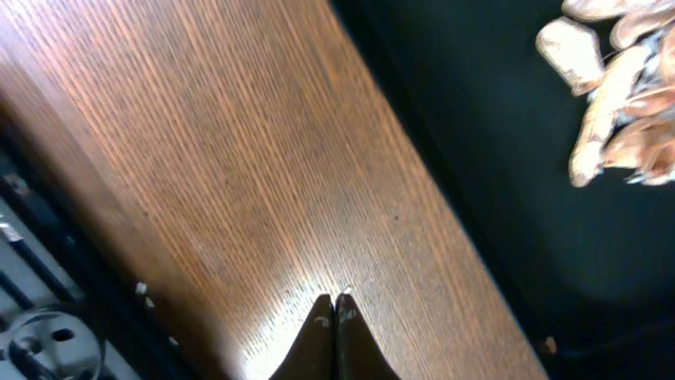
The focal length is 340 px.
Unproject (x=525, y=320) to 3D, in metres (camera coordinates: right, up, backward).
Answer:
(0.094, -0.065, -0.171)

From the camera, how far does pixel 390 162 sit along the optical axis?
143mm

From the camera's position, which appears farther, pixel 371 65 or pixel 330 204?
pixel 330 204

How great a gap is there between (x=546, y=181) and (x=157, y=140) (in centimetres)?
16.4

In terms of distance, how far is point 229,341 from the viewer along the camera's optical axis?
186 millimetres

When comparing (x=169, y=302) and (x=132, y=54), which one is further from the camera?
(x=169, y=302)

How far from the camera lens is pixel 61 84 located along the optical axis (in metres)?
0.137

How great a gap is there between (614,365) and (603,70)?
0.155 metres

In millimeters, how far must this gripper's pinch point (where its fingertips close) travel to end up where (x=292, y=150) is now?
72

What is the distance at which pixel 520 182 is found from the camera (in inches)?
5.63

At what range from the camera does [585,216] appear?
0.148 m

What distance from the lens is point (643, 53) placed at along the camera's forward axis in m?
0.120

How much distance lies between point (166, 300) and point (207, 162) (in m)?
0.083

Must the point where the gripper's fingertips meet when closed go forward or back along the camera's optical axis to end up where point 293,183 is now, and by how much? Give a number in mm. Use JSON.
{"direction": "forward", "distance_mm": 53}

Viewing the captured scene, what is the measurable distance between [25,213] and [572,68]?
0.229m

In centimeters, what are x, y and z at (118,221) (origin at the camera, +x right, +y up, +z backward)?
(-10.4, -1.4, -16.0)

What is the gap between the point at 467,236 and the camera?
154mm

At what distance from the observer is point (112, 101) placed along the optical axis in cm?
13.8

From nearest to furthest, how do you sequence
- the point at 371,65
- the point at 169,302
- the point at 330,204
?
the point at 371,65 < the point at 330,204 < the point at 169,302

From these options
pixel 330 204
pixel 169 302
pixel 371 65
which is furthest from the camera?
pixel 169 302

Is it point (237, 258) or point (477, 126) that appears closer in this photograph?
point (477, 126)

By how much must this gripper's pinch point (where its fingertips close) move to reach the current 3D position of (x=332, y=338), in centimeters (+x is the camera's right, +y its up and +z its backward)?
(0.0, 0.3, 2.4)

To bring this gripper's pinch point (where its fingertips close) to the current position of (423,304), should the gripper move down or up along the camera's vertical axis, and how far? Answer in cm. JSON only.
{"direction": "down", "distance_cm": 2.3}

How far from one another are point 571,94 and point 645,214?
0.067 metres

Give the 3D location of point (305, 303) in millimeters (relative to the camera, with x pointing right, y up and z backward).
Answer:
(-17, -57, -174)

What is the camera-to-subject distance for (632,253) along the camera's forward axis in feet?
0.503

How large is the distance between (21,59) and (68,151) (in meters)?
0.038
